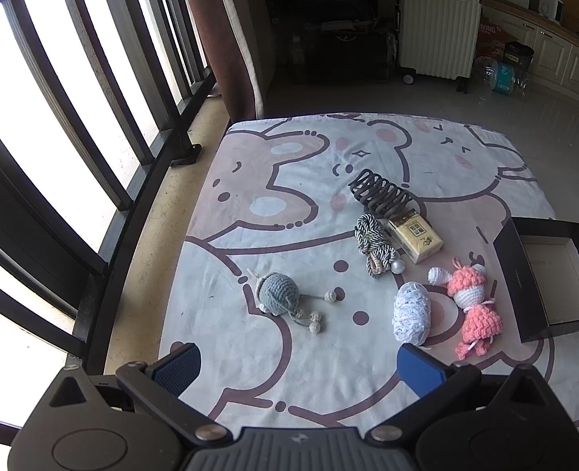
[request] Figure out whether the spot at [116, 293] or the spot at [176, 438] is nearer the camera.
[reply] the spot at [176, 438]
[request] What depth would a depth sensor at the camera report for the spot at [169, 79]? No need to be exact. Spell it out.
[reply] six hundred eighty-five millimetres
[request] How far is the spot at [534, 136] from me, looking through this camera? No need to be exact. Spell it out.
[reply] nine hundred eleven millimetres
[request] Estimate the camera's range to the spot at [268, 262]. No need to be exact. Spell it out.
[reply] four hundred forty-nine millimetres
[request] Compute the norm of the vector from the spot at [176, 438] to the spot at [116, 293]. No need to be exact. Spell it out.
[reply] four hundred sixty-one millimetres
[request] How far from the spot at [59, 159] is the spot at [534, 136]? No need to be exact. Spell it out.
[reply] one thousand five hundred forty-one millimetres
